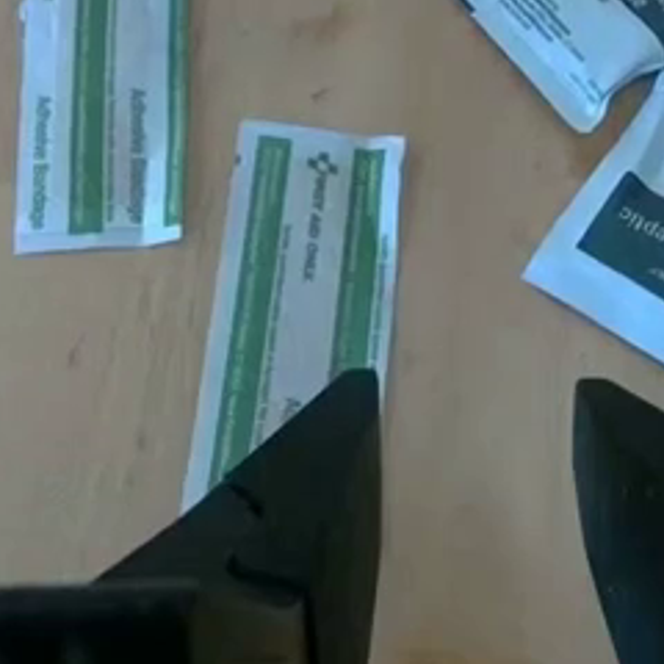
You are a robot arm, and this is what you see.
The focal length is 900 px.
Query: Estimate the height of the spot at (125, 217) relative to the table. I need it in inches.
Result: 0.0
